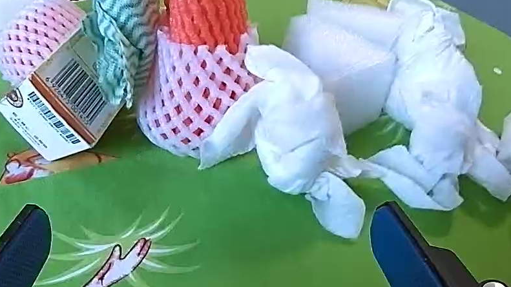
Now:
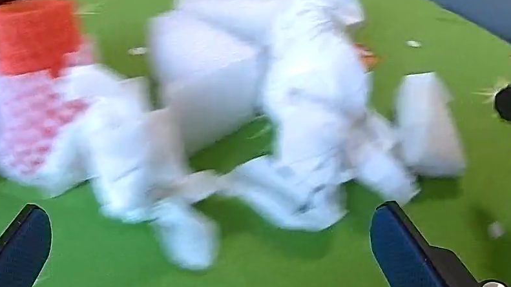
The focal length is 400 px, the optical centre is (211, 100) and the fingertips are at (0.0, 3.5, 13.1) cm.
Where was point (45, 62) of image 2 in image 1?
[219, 38]
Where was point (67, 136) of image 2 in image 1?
[243, 107]
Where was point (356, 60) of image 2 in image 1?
[473, 74]
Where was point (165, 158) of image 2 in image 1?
[336, 135]
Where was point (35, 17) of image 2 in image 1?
out of view
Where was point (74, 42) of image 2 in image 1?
[244, 25]
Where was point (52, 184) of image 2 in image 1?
[211, 154]
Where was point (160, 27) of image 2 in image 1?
[302, 27]
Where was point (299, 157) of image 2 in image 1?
[431, 149]
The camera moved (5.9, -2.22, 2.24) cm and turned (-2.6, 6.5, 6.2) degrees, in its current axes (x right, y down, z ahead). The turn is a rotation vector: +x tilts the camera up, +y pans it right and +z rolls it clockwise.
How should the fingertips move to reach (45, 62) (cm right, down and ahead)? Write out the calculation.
Same point in image 1: (219, 38)
Lens distortion: too large to triangulate
Estimated depth ≈ 17.8 cm
Right of the camera ≈ -7.9 cm
Down from the camera ≈ -1.8 cm
Offset = (right, down, depth) - fingertips = (-7.9, -1.8, 17.8) - (0.0, 3.5, 13.1) = (-7.9, -5.3, 4.7) cm
Would closing now pinch that exact spot? no
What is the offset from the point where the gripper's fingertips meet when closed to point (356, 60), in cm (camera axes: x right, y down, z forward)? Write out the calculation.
Same point in image 1: (473, 74)
Lens distortion: too large to triangulate
Estimated depth ≈ 21.3 cm
Right of the camera ≈ 8.1 cm
Down from the camera ≈ -2.2 cm
Offset = (right, down, depth) - fingertips = (8.1, -2.2, 21.3) - (0.0, 3.5, 13.1) = (8.1, -5.7, 8.2) cm
Would closing now pinch that exact spot? no
